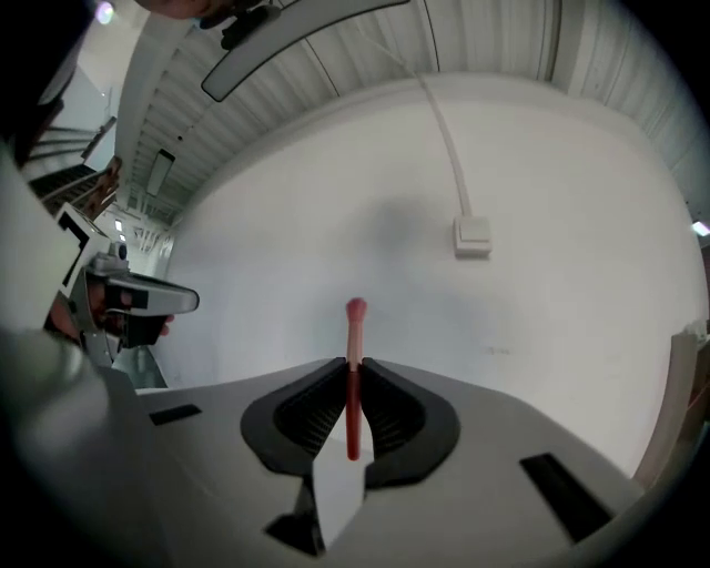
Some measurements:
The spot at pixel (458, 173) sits 0.416 metres from the camera.
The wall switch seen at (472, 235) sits 0.336 metres from the camera.
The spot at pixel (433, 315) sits 0.373 metres from the camera.
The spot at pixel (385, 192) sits 0.498 metres from the camera.
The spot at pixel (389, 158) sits 0.524 metres from the camera.
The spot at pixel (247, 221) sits 0.784 metres from the camera.
